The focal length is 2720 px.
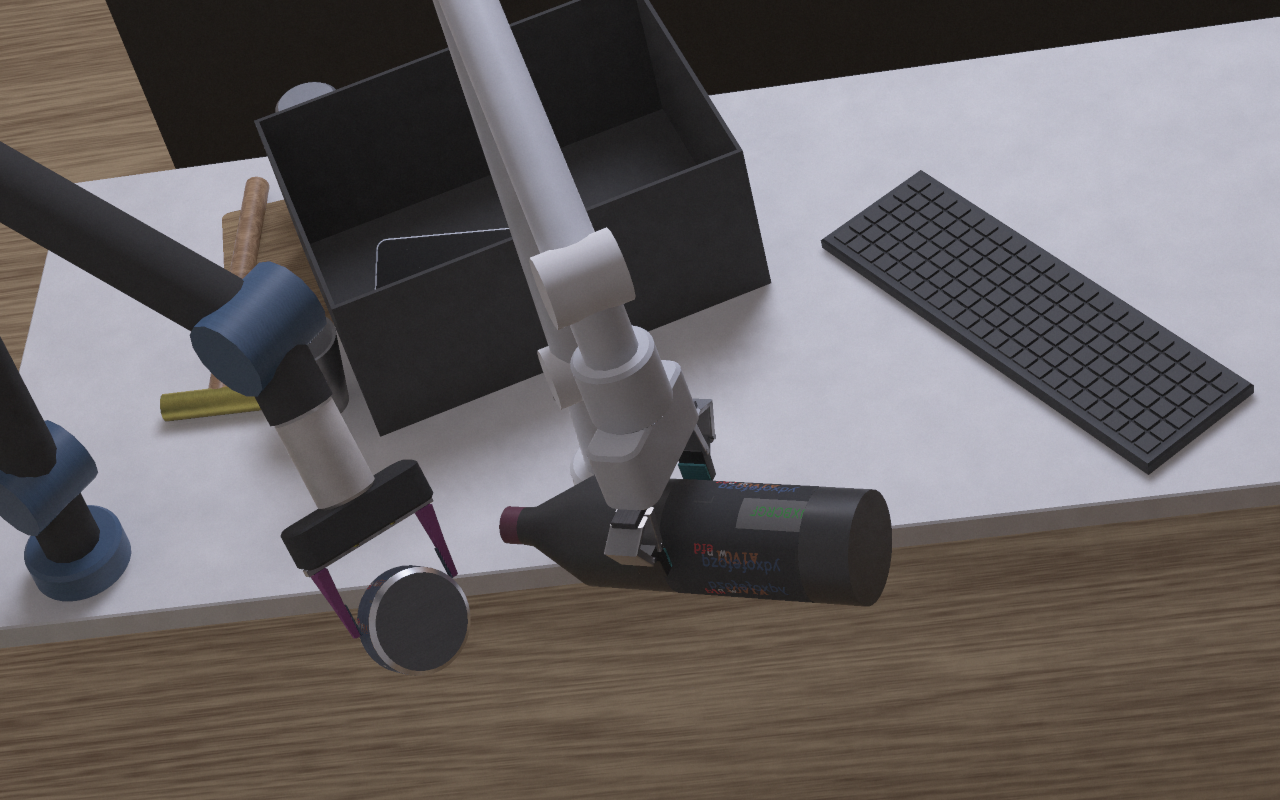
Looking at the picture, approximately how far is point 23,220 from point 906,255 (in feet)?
2.872

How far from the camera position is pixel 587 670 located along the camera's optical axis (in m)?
3.307

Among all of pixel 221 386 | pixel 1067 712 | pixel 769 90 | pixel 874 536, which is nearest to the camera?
pixel 874 536

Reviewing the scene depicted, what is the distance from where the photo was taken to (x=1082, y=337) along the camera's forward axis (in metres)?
2.454

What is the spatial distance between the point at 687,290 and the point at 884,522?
1.855 feet

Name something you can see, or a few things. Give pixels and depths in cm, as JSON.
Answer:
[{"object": "can", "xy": [414, 620], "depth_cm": 211.7}]

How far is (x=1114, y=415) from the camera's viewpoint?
7.817 feet

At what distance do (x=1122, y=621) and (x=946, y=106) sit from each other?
30.49 inches

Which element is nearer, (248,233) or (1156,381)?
(1156,381)

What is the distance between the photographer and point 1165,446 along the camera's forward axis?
2.351 meters

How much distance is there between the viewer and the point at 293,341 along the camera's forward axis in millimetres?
2064

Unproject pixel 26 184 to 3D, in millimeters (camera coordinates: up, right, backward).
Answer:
(164, -467, -2072)

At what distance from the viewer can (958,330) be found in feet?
8.182

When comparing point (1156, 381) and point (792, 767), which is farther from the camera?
point (792, 767)

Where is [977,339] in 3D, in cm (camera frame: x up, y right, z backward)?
(5.5, 30.7, -248.1)

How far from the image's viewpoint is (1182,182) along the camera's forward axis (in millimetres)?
2592

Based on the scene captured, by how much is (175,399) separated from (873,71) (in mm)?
1020

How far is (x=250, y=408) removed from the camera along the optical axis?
2604mm
